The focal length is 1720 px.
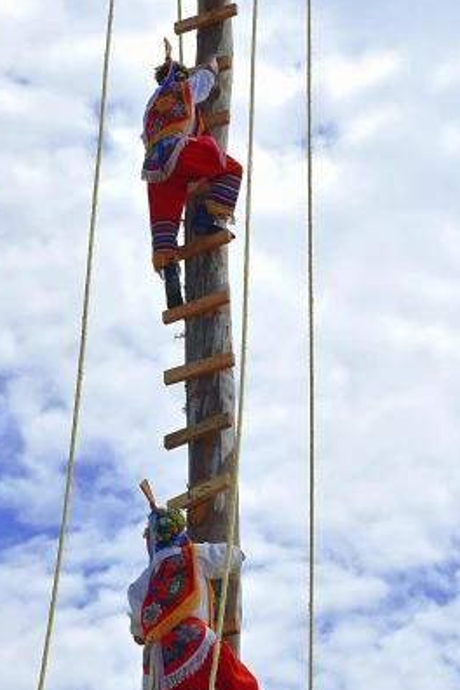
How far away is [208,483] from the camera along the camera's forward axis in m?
6.82

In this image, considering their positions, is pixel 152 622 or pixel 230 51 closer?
pixel 152 622

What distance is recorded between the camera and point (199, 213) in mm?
7608

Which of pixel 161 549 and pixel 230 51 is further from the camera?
pixel 230 51

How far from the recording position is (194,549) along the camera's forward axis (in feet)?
21.9

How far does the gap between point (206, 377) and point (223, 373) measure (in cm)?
7

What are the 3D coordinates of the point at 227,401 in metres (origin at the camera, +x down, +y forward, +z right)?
(0.23, 7.06, -0.01)

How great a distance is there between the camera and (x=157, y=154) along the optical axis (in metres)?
7.62

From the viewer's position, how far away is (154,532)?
6.77 m

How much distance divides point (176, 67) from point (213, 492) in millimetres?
2132

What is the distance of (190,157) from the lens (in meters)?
7.58

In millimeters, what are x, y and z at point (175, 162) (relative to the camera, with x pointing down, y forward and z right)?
(-802, 7575, -242)

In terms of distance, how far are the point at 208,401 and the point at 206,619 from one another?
0.94 m

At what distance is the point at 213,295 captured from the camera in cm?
731

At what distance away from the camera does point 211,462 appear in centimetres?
693

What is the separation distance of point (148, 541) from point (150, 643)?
41 centimetres

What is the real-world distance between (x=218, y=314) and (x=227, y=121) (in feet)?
3.42

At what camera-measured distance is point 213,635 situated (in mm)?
6576

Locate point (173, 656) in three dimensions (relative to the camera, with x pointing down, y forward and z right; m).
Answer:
(1.19, 6.57, -0.22)

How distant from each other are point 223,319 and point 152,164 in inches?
33.1
